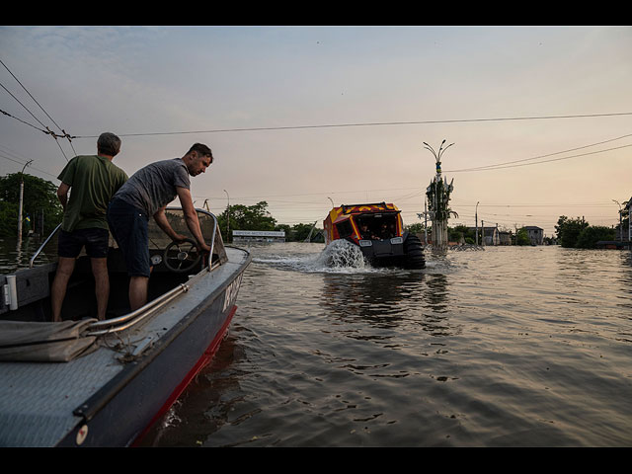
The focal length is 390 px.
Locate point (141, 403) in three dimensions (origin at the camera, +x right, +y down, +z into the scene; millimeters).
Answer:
(-844, 805, 1908)

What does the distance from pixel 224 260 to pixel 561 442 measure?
3380mm

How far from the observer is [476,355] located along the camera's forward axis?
12.2 feet

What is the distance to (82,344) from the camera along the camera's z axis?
1.89 metres

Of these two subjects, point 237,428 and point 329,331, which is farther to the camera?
point 329,331

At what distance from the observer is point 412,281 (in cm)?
946

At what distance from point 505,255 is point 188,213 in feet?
81.4

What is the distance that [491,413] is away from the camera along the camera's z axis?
258 centimetres

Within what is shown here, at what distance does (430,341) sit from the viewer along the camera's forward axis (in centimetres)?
418

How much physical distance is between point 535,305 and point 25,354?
6.52 meters

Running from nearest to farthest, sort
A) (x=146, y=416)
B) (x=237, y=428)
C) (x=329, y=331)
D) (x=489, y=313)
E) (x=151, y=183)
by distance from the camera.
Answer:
1. (x=146, y=416)
2. (x=237, y=428)
3. (x=151, y=183)
4. (x=329, y=331)
5. (x=489, y=313)

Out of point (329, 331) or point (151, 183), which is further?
point (329, 331)

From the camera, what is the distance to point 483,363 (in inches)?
137

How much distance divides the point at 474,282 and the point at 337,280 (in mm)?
3206

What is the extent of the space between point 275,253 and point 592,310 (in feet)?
67.7

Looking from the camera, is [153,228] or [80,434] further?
[153,228]

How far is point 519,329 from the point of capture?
466 centimetres

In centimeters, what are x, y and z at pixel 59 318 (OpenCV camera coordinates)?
(-218, 69, 335)

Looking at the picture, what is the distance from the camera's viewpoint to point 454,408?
2.64m

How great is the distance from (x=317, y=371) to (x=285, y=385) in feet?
1.24

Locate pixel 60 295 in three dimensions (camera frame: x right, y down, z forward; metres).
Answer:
(-2.20, 0.51, 3.40)

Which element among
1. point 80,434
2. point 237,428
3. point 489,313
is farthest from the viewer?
point 489,313

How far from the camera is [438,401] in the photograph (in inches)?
108
